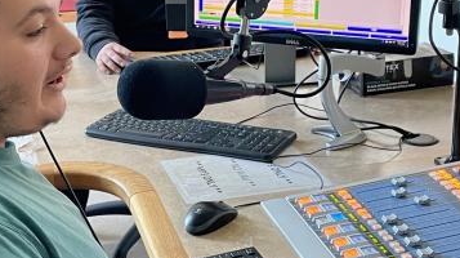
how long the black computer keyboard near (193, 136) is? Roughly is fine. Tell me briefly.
0.4m, roughly.
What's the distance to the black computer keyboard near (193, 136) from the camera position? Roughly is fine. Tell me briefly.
It's 2.6m away.
